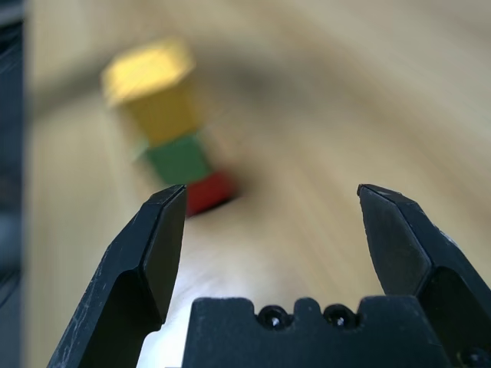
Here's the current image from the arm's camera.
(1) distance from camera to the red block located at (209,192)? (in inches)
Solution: 9 inches
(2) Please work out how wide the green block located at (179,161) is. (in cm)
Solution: 3 centimetres
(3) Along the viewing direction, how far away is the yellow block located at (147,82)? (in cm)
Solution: 16 centimetres
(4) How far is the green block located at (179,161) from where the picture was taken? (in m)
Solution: 0.20 metres
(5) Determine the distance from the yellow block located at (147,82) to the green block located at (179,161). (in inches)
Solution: 2 inches
